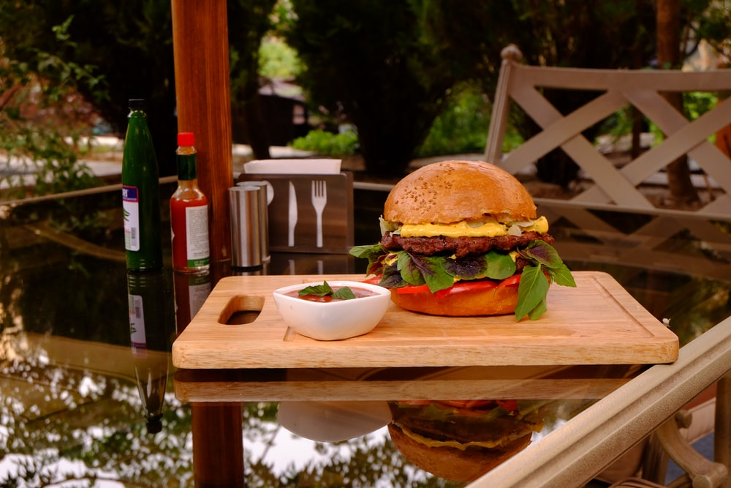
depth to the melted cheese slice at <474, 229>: 93.0 cm
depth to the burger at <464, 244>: 92.1 cm
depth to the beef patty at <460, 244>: 92.2 cm
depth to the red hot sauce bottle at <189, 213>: 104.8 cm
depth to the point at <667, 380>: 80.8 cm
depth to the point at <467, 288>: 90.9 cm
